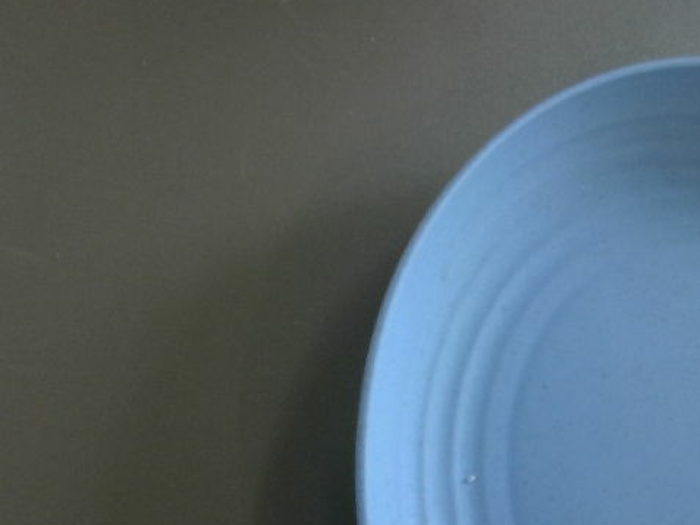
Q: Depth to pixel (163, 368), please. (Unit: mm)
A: It's about 168 millimeters away.
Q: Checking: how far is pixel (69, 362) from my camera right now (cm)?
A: About 16.4 centimeters.
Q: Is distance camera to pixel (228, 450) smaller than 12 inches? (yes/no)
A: Yes.
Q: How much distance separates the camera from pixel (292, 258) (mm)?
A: Maybe 182 millimeters.
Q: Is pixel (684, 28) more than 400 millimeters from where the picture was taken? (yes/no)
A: No.
